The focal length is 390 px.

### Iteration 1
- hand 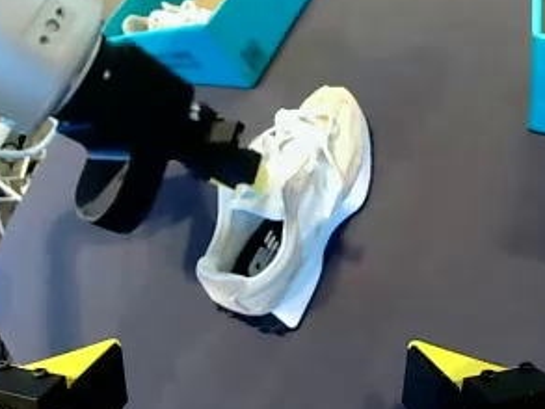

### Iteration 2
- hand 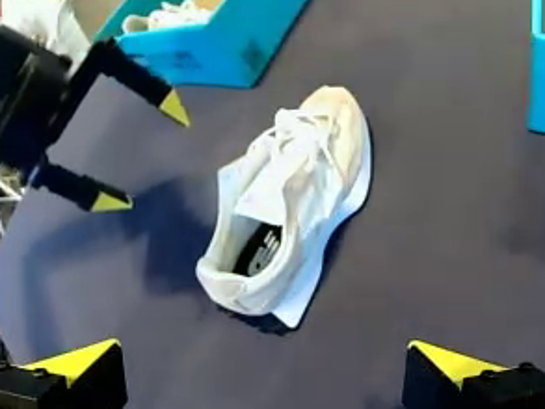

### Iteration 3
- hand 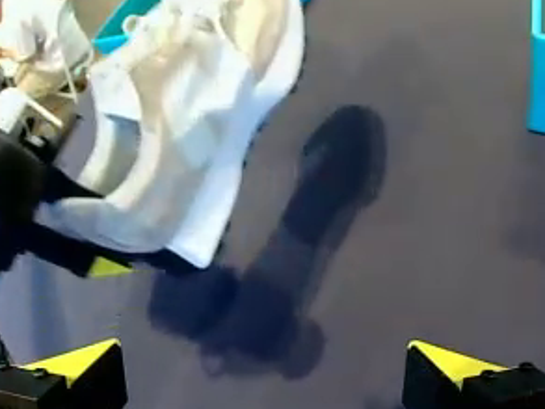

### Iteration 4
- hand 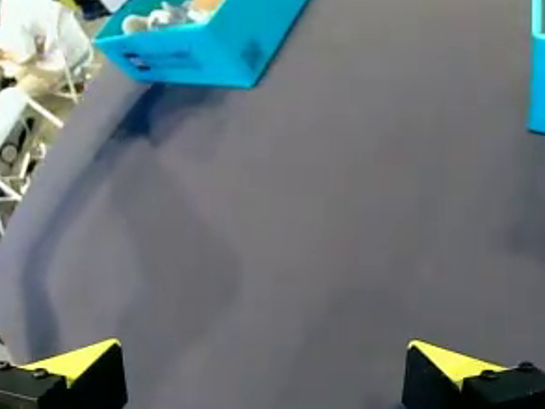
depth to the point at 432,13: 0.502 m
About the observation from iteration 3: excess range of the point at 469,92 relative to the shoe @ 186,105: 0.179 m
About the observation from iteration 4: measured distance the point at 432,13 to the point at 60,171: 0.815 m
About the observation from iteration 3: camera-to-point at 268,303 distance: 0.431 m
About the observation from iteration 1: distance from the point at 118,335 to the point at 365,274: 0.361 m
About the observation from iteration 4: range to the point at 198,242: 0.518 m
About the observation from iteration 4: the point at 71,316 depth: 0.580 m
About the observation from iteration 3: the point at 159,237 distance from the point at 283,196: 0.243 m
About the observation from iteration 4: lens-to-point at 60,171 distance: 0.804 m
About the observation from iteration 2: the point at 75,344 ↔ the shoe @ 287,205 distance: 0.449 m
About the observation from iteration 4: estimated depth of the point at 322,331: 0.389 m
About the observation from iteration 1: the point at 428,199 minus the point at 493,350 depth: 0.096 m
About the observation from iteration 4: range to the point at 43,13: 1.774 m
